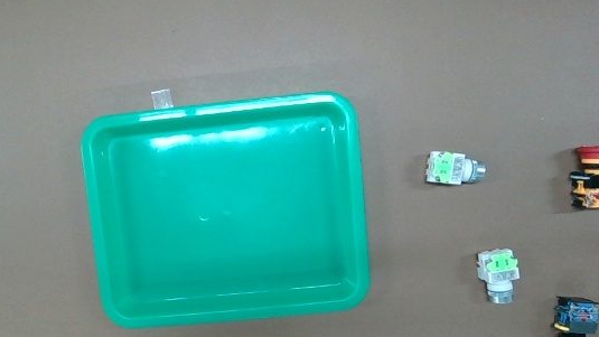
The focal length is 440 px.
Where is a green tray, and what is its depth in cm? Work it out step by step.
Position in the image: (224, 208)
Opposite edges: (91, 225), (364, 198)
Apparent size = sqrt((364 - 91)^2 + (225 - 198)^2) = 274 px
True size ≈ 33.3 cm
Distance = focal length * true size / apparent size = 440 * 33.3 / 274 = 53.5 cm
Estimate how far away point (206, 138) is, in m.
0.544
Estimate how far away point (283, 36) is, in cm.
52.8
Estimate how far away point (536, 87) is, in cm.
52.6
